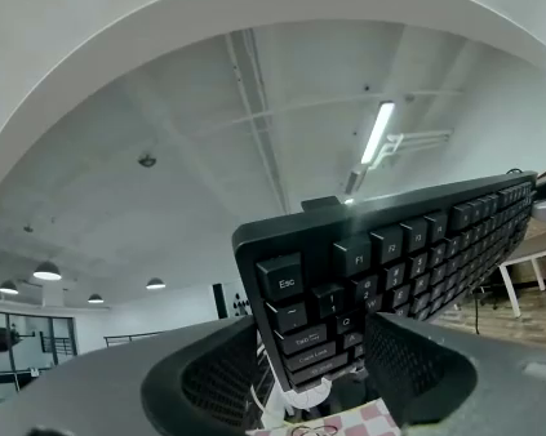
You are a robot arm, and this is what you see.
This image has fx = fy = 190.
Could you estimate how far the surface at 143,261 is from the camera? 5.72 m.
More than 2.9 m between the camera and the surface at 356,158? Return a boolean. True
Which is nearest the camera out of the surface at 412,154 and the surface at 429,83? The surface at 429,83.
